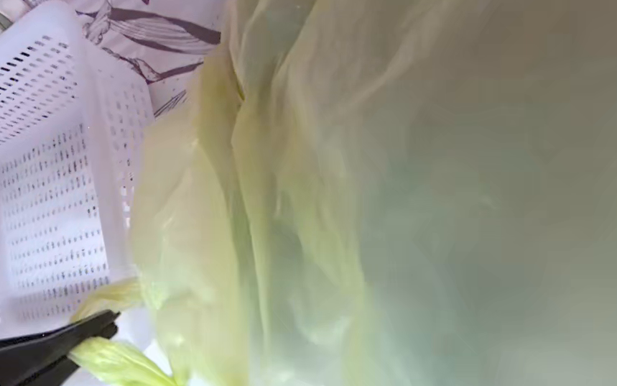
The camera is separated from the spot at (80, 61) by 31 cm.
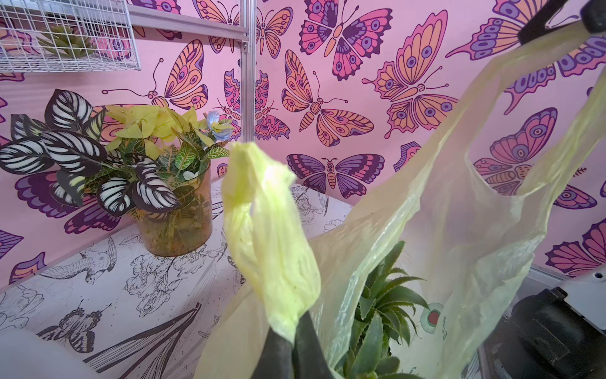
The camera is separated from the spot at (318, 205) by 65 cm.
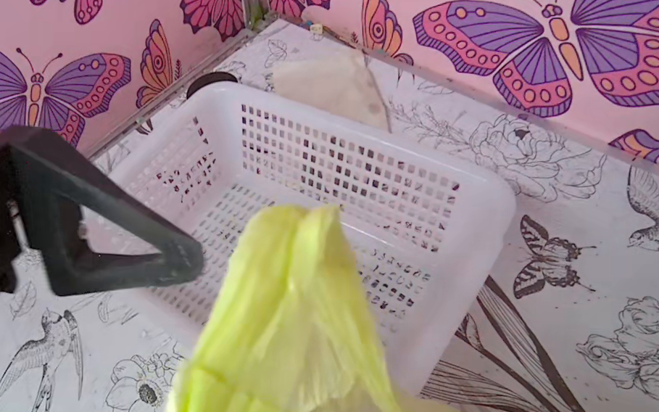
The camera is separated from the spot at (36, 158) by 16 cm.
